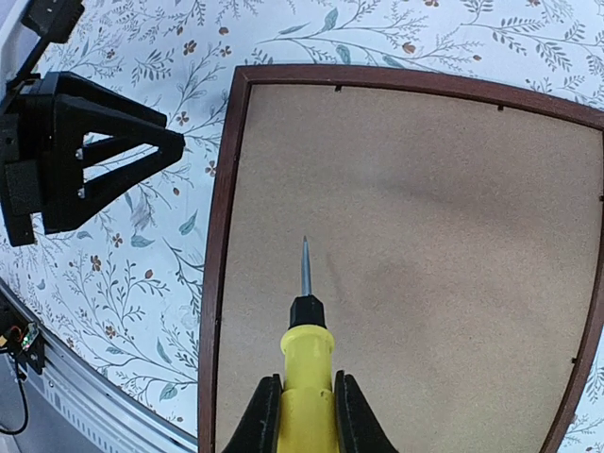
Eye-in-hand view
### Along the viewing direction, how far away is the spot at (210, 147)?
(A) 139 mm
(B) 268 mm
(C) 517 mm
(B)

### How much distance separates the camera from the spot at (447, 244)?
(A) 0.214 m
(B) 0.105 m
(A)

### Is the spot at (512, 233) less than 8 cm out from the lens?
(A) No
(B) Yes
(A)

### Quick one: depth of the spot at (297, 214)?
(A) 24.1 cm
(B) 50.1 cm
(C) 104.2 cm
(A)

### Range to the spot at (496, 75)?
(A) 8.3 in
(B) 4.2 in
(A)

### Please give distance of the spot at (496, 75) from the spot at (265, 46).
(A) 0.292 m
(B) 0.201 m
(B)

